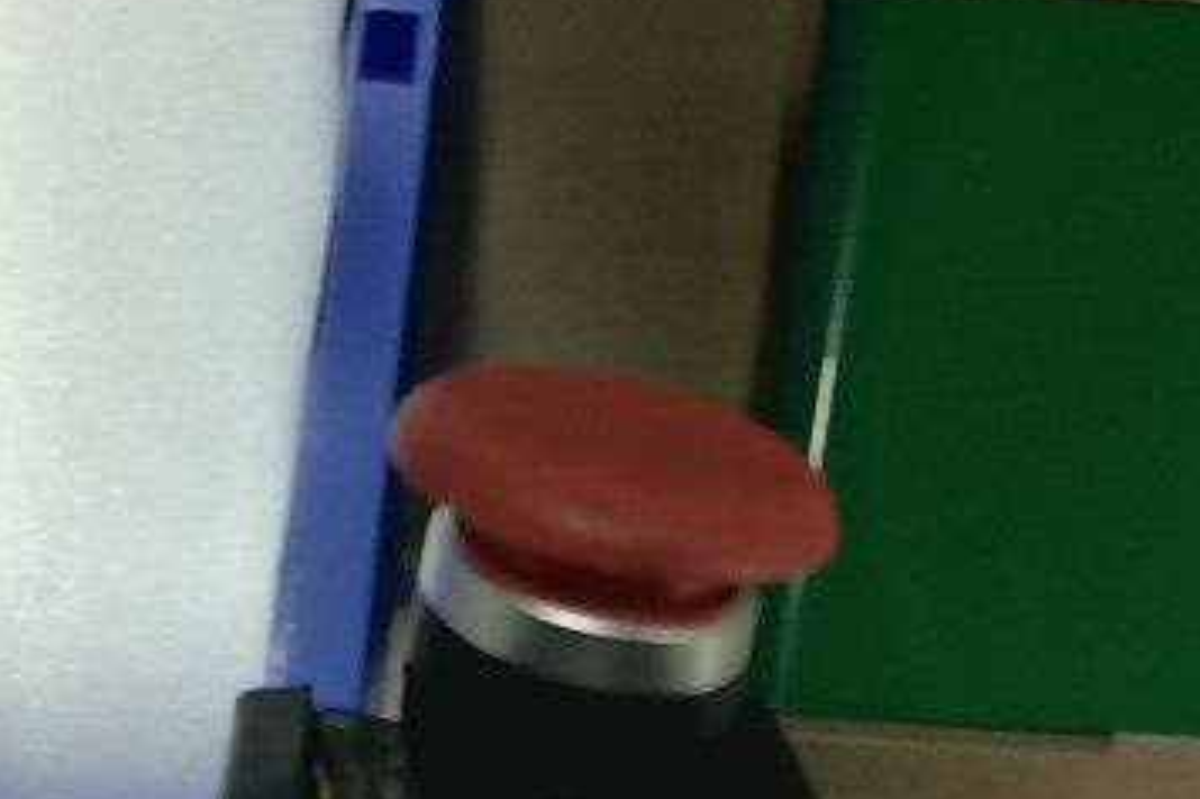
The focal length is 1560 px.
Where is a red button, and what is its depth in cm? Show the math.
Pixel: (618, 490)
Endpoints: (394, 451), (838, 534)
Size in pixels = sqrt((838 - 394)^2 + (534 - 451)^2) = 452 px
Real size ≈ 4.3 cm
Distance = focal length * real size / size in pixels = 1560 * 4.3 / 452 = 14.8 cm
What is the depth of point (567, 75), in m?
0.36
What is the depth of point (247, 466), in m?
0.35
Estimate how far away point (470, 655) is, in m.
0.14
